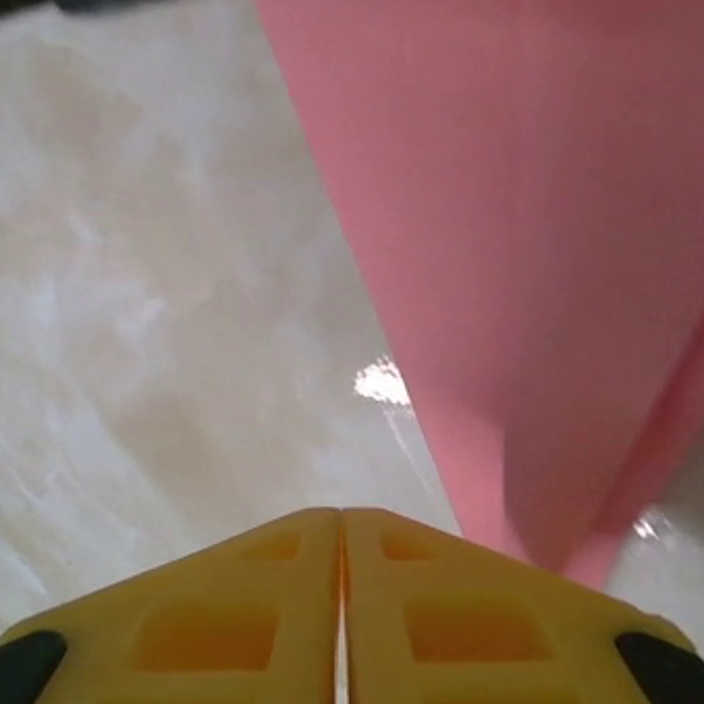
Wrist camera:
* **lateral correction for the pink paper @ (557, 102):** right
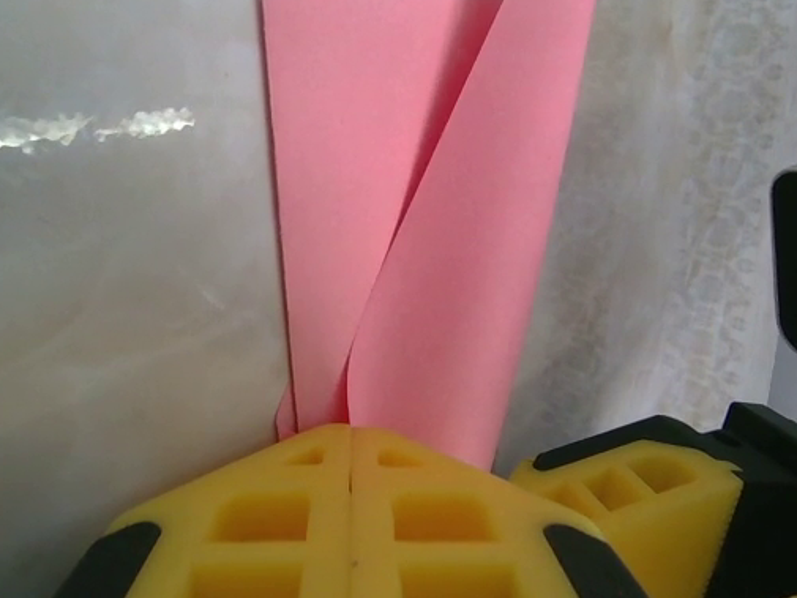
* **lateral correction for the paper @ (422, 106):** right
